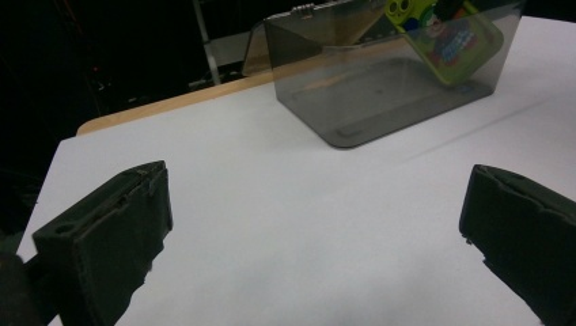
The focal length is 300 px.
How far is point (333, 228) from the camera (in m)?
0.215
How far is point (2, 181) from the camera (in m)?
1.090
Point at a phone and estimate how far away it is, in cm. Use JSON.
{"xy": [457, 42], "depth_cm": 27.3}
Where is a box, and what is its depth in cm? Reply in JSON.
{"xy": [372, 71], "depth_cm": 25.0}
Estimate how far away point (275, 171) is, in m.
0.275
